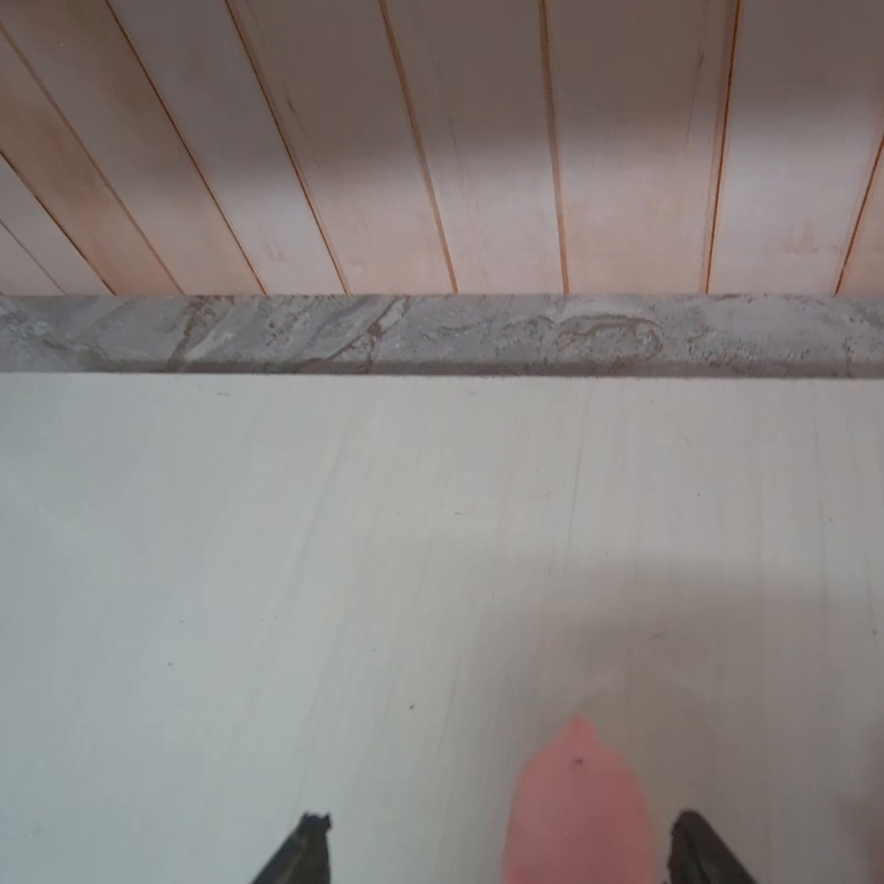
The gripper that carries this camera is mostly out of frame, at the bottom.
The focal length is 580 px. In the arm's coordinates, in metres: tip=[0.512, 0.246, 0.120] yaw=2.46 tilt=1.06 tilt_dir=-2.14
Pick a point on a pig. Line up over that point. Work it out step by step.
Pig: at (574, 866)
Where the gripper would land: (532, 860)
Error right in the picture ≈ 0.007 m
Error up in the picture ≈ -0.001 m
Picture right, in the arm's axes = (cos(yaw), sin(yaw)) = (cos(2.46), sin(2.46)) = (-0.777, 0.630)
Picture up, in the arm's axes = (-sin(yaw), cos(yaw)) = (-0.630, -0.777)
Move = error right × picture right + error up × picture up = 0.007 × (-0.777, 0.630) + (-0.001) × (-0.630, -0.777) = (-0.005, 0.005) m
Goal = tip + move = (0.512, 0.246) + (-0.005, 0.005) = (0.507, 0.251) m
Distance to move = √((-0.005)² + 0.005²) = 0.007 m
Lined up already (within 0.02 m)? 0.007 < 0.02, so yes
